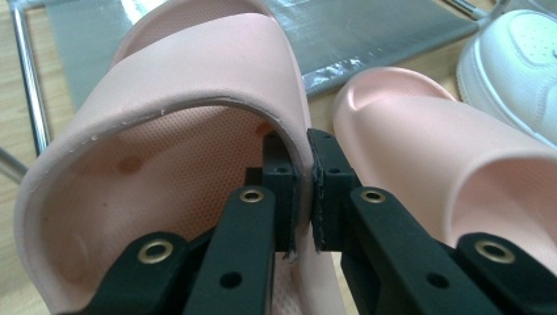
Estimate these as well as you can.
1. Depth reading at the surface at (x=369, y=230)? Roughly is fine.
Somewhere near 64 millimeters.
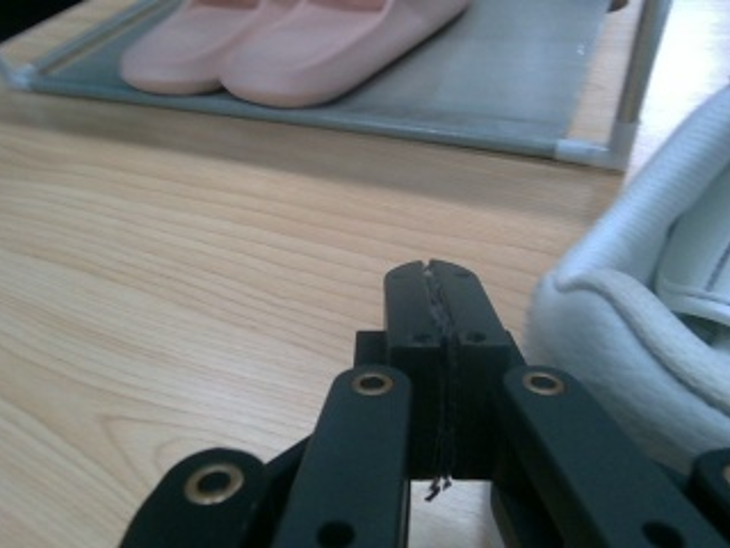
2. Depth reading at the surface at (x=377, y=304)? Roughly is fine.
Somewhere near 211 millimeters.
